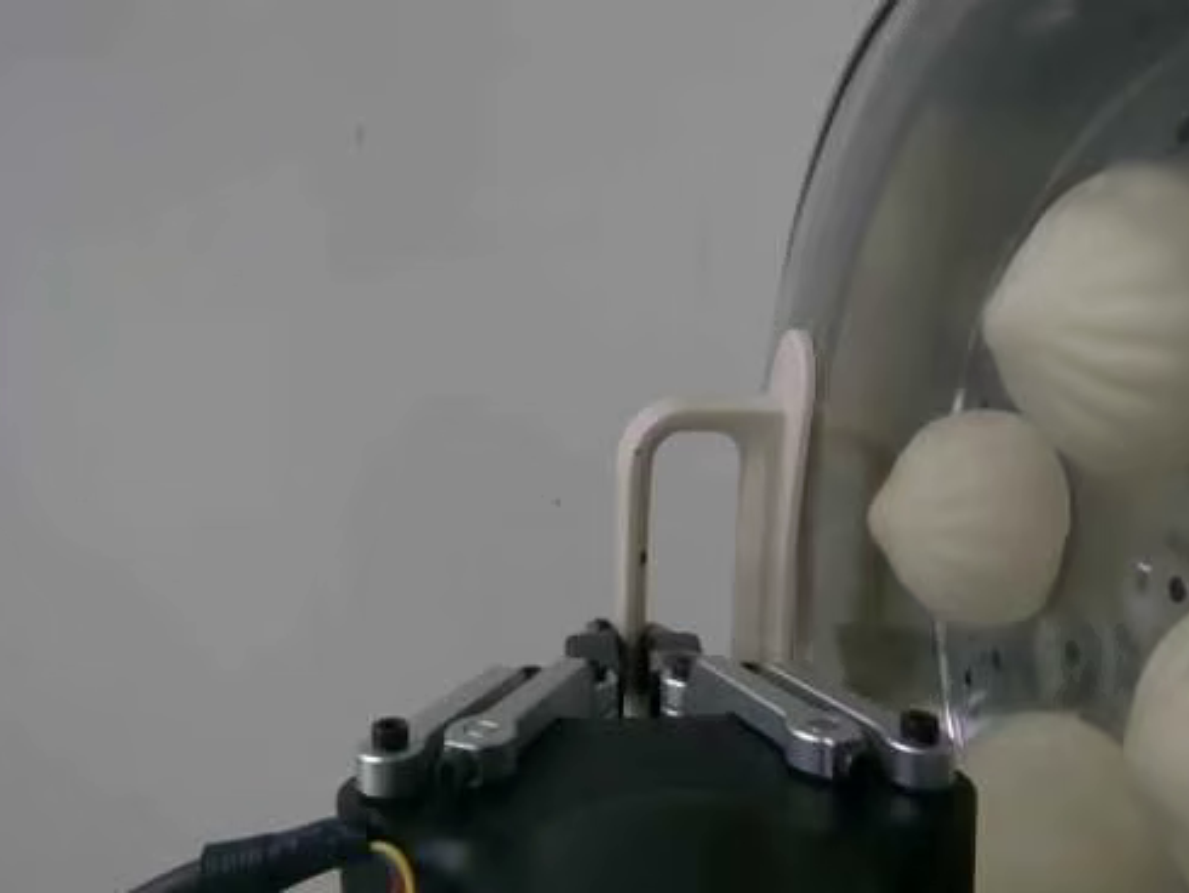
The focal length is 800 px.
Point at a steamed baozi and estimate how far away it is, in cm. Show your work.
Pixel: (1148, 311)
Edges: (1150, 163), (1150, 469)
Size in pixels = 469 - 163 = 306 px
Physical size ≈ 7.2 cm
Distance from the camera = focal length * physical size / size in pixels = 800 * 7.2 / 306 = 18.8 cm
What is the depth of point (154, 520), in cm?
56.1
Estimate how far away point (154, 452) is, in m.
0.553
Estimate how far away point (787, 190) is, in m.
0.491
